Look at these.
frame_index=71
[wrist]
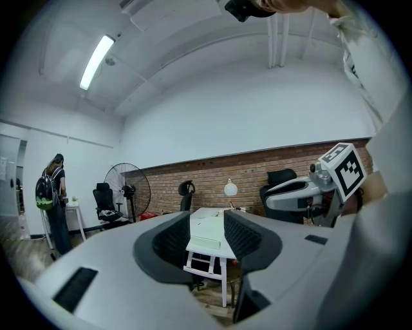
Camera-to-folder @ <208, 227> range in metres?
0.615
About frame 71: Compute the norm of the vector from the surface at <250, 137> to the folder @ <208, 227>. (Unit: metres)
1.004
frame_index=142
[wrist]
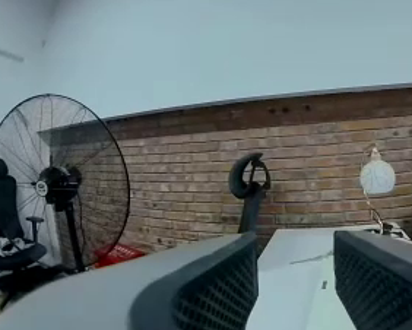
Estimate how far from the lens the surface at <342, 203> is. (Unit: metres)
0.935
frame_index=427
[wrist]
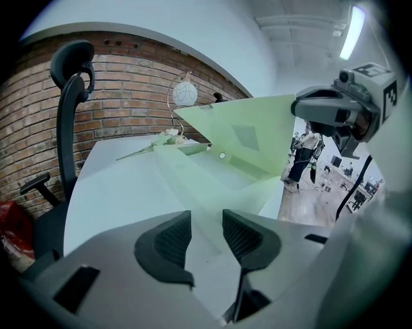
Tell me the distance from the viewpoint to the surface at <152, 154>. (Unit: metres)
0.353
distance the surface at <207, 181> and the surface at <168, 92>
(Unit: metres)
0.779
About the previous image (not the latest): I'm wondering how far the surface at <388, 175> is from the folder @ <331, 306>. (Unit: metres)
0.471
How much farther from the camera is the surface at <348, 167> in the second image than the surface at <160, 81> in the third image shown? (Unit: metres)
0.392
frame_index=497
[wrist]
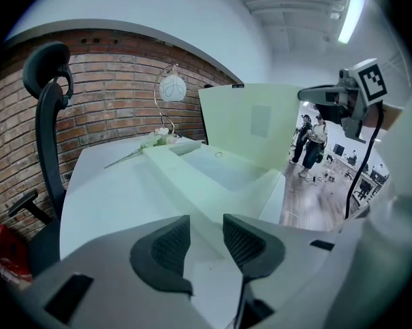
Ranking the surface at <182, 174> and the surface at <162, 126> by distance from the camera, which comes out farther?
surface at <162, 126>
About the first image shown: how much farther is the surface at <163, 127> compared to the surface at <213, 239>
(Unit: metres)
1.101
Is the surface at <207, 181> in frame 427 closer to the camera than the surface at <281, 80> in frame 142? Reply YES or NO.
YES
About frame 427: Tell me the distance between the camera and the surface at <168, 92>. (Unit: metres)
0.603
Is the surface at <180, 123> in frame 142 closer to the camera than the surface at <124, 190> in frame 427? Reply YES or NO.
NO
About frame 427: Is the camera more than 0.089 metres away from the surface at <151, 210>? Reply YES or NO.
YES
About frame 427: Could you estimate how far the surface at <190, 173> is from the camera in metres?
0.165
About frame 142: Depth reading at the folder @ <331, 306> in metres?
0.407
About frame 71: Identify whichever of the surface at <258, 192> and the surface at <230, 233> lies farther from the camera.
surface at <258, 192>
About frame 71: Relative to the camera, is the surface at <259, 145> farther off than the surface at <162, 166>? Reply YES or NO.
NO
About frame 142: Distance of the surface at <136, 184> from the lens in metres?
1.605
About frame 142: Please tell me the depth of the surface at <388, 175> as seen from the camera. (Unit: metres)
0.571
